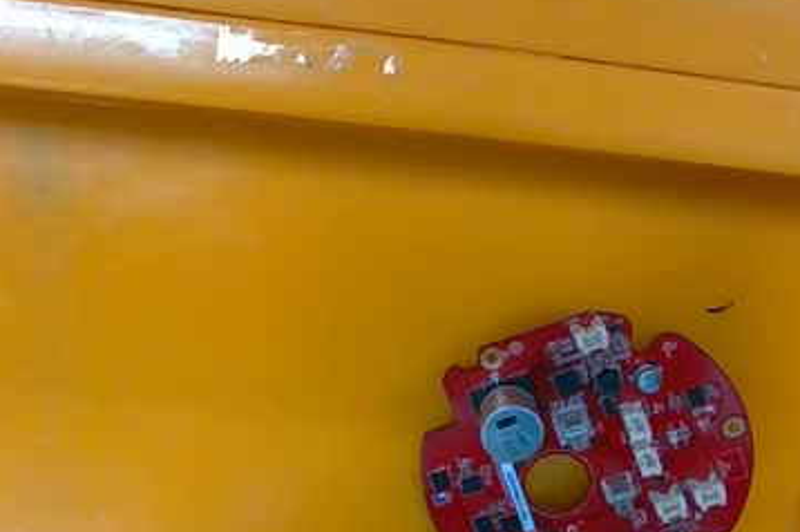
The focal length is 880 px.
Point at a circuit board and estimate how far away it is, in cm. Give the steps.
Pixel: (664, 445)
Edge pixels: (425, 484), (751, 438)
Apparent span = √((751 − 425)² + (484 − 438)²) = 329 px
Real span ≈ 9.0 cm
Depth = focal length × real span ÷ apparent span = 880 × 9.0 ÷ 329 = 24.1 cm
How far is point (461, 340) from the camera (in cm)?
23.9
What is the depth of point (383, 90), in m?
0.155
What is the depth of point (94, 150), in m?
0.214
